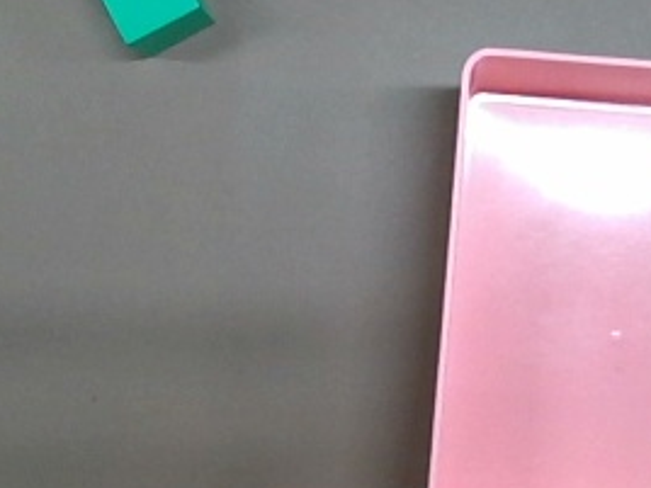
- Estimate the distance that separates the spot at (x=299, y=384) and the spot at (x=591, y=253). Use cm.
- 20.8 centimeters
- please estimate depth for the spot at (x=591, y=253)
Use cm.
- 60.0 centimeters
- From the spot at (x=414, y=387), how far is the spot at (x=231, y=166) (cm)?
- 18.5 centimeters
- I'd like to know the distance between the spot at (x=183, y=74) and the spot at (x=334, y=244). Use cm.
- 14.2 centimeters
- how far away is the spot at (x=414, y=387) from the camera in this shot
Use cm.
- 61.3 centimeters
